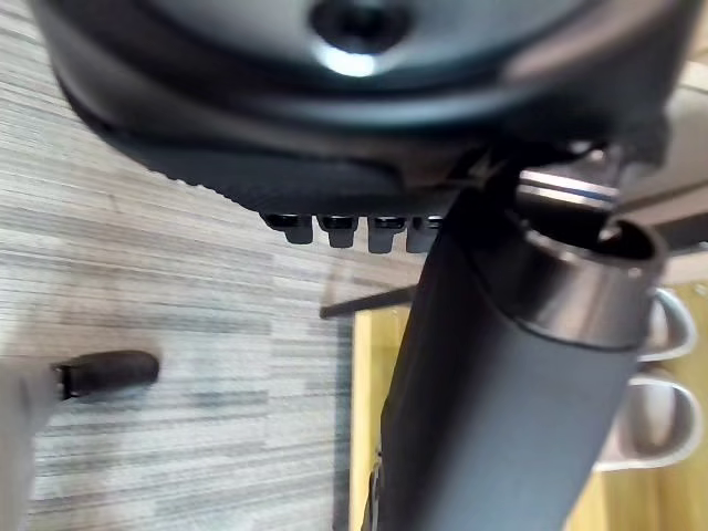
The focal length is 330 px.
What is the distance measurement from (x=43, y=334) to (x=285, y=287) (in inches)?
14.10

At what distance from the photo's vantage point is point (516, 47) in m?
0.036

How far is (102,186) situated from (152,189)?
0.065 m

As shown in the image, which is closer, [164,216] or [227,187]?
[227,187]

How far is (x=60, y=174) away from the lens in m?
0.478

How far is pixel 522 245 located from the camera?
44 millimetres

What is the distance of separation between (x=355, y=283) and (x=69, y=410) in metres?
0.522

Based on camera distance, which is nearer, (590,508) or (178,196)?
(590,508)

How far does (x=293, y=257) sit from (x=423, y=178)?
25.17 inches

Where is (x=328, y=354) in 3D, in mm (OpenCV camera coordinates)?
(-86, 151, 701)

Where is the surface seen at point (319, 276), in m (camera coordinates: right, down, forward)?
(-0.105, -0.016, 0.701)

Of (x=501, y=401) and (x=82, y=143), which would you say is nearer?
(x=501, y=401)

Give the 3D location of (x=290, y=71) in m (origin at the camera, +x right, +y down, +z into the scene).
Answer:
(-0.010, -0.026, 0.041)

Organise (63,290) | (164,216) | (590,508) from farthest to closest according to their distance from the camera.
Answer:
(164,216), (63,290), (590,508)

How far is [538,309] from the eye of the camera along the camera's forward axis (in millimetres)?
43

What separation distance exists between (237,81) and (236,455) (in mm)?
674

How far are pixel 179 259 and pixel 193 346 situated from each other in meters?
0.150

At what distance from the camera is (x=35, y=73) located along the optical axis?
18.45 inches

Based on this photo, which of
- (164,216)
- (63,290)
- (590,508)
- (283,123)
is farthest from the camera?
(164,216)

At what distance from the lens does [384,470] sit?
69 mm

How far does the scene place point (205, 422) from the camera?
564mm

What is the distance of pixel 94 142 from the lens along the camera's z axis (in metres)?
0.503

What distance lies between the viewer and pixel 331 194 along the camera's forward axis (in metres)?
0.061
